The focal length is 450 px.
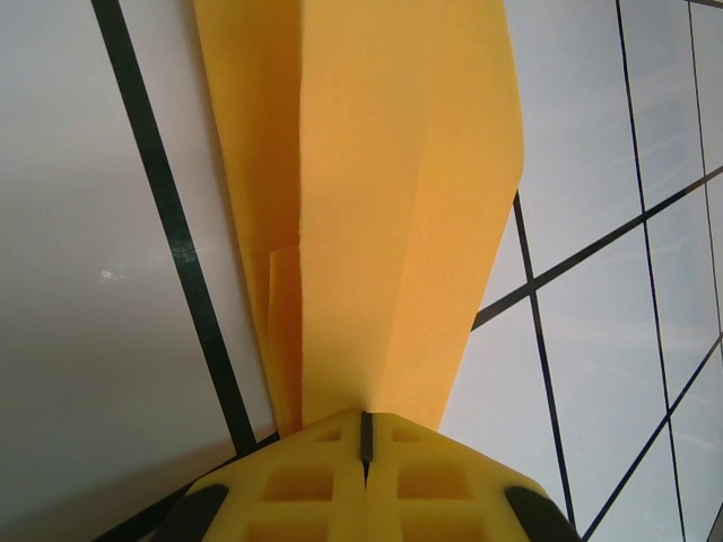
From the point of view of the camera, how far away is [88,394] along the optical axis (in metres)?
0.066

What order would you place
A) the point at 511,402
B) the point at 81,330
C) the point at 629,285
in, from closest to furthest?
the point at 81,330
the point at 511,402
the point at 629,285

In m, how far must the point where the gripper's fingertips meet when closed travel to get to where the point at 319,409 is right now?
0.014

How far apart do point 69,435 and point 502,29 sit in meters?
0.138

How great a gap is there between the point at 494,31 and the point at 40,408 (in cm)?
13.3

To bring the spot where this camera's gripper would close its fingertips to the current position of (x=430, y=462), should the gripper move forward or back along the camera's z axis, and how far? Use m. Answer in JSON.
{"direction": "back", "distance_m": 0.023}

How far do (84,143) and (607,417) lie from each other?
0.634 feet

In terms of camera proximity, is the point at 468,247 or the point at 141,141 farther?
the point at 468,247

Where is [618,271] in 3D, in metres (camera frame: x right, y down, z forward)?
(0.107, -0.001, 0.184)

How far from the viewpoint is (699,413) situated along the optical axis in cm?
25.2

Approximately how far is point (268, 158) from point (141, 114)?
0.81 inches

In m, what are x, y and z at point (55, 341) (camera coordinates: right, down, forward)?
(-0.043, 0.010, 0.063)

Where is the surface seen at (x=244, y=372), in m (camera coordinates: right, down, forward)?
(-0.021, 0.018, 0.081)

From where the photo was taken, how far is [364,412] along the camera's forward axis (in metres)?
0.090

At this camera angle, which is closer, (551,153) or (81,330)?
(81,330)

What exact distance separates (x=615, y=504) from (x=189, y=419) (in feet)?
0.603

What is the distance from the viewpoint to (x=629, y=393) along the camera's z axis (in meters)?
0.190

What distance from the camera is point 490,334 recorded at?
0.420ft

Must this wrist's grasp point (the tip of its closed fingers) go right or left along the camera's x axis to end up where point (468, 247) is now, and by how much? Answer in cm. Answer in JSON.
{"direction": "right", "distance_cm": 2.6}

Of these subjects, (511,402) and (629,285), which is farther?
(629,285)

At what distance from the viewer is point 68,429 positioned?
6.4 cm

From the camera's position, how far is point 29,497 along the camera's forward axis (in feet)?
0.201

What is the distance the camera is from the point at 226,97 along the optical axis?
2.94 inches

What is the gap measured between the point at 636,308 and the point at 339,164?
17.3 cm

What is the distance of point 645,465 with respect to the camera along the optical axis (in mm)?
201

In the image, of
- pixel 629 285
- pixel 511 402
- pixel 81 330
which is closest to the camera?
pixel 81 330

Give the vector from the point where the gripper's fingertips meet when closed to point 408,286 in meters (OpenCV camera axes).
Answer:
(0.009, -0.031, 0.006)
